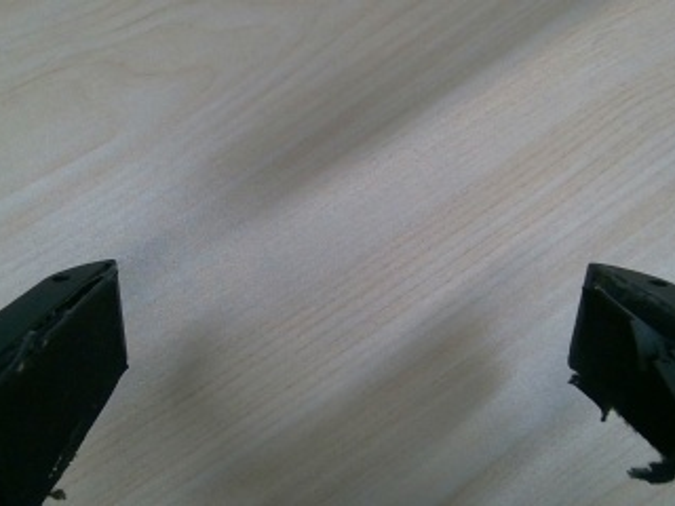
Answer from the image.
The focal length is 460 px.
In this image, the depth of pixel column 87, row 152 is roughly 4.8 inches.
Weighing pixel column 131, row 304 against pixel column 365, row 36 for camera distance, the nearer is pixel column 131, row 304.
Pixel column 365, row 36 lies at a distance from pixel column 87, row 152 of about 3.5 inches.
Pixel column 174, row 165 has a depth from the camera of 4.9 inches.
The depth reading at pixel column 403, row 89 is 5.3 inches.
